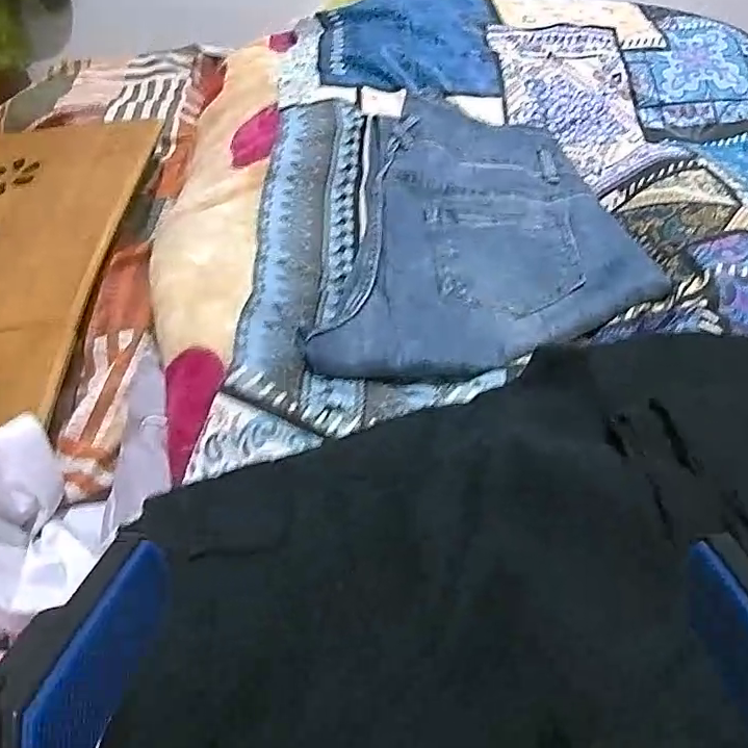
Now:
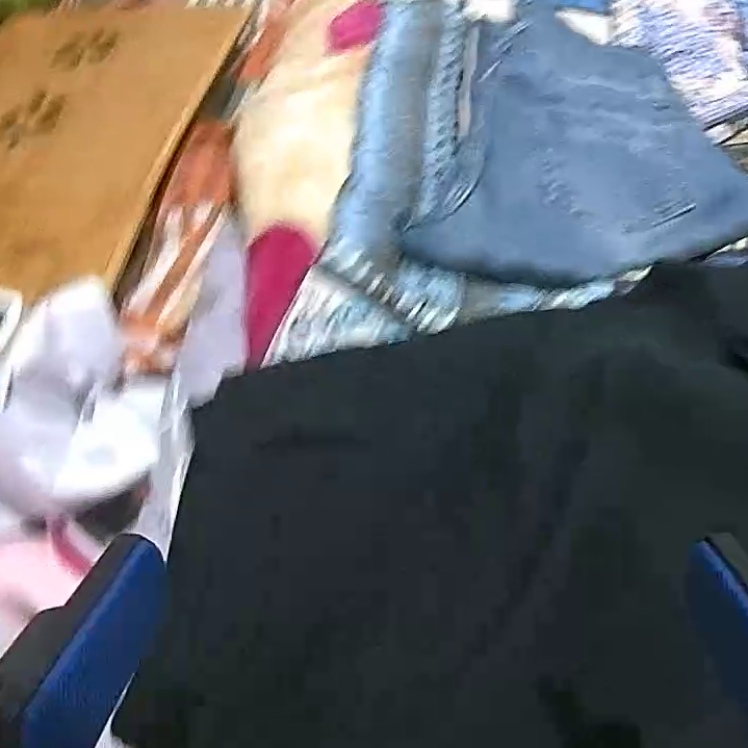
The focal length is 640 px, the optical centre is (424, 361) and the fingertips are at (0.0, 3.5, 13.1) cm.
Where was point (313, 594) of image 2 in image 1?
[239, 688]
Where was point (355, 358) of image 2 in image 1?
[266, 469]
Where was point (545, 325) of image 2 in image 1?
[435, 422]
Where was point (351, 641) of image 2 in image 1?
[273, 727]
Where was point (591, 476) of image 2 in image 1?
[476, 562]
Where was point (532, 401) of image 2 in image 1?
[419, 498]
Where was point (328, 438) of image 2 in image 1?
[240, 549]
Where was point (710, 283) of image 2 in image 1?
[592, 361]
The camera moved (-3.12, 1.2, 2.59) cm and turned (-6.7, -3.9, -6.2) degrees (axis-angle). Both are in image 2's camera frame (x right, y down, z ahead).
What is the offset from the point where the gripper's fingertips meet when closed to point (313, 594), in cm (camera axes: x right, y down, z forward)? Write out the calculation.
In image 1: (239, 688)
Lens distortion: too large to triangulate
Estimated depth ≈ 20.6 cm
Right of the camera ≈ -3.8 cm
Down from the camera ≈ 7.9 cm
Offset = (right, down, depth) − fingertips = (-3.8, 7.9, 20.6) − (0.0, 3.5, 13.1) = (-3.8, 4.4, 7.5) cm
Between the fingers? no
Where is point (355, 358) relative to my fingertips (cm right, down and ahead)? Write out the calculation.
In image 1: (266, 469)
Lens distortion: too large to triangulate
Estimated depth ≈ 27.8 cm
Right of the camera = (x − centre x) × depth / focal length = (355 − 424) × 27.8 / 640 = -3.0 cm
Down from the camera = (y − centre y) × depth / focal length = (358 − 361) × 27.8 / 640 = -0.1 cm
Offset = (right, down, depth) − fingertips = (-3.0, -0.1, 27.8) − (0.0, 3.5, 13.1) = (-3.0, -3.6, 14.7) cm
Between the fingers? no
